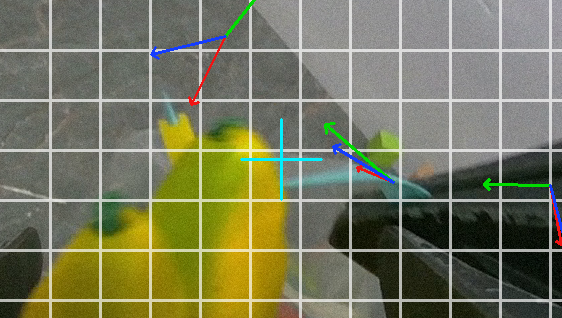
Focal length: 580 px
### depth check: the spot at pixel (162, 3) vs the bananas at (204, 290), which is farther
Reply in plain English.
The farther one is the spot at pixel (162, 3).

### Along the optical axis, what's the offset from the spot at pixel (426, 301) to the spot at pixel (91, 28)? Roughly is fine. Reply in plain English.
39 centimeters behind.

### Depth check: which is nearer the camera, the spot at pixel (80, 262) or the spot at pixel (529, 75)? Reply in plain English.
The spot at pixel (80, 262) is closer to the camera.

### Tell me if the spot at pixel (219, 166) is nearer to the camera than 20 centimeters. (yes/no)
yes

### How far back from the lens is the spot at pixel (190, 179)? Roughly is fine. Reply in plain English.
It's 10 centimeters away.

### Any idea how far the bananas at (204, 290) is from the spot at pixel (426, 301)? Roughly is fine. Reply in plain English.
Roughly 5 centimeters.

